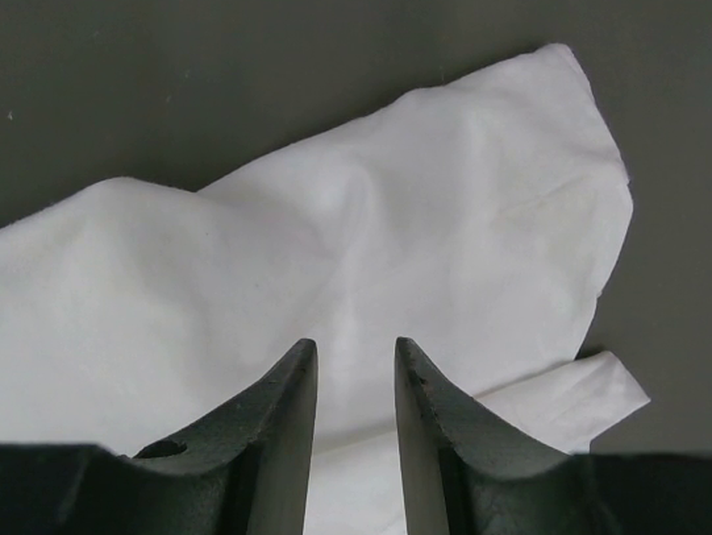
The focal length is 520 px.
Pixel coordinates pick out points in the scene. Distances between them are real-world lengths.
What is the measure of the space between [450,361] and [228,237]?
9.4 cm

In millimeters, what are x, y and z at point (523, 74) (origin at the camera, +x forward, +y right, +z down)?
(179, 58, -67)

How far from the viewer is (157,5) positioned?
168 mm

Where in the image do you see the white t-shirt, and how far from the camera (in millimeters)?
(382, 249), 183 millimeters

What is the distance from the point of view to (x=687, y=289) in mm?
223

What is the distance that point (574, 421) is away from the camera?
206 mm

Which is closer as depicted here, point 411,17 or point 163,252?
point 163,252

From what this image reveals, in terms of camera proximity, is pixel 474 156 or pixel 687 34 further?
pixel 687 34

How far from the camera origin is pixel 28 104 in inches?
6.52

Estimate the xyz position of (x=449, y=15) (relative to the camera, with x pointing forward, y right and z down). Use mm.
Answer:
(185, 34, -90)

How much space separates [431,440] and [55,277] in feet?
0.420

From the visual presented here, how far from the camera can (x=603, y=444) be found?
22.7cm

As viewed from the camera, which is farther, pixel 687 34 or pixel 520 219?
pixel 687 34

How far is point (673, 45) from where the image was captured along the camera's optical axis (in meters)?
0.204

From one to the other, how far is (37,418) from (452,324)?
145 millimetres

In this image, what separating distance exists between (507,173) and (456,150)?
19mm

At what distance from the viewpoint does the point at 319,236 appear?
0.178 metres

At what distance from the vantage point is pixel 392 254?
0.184m
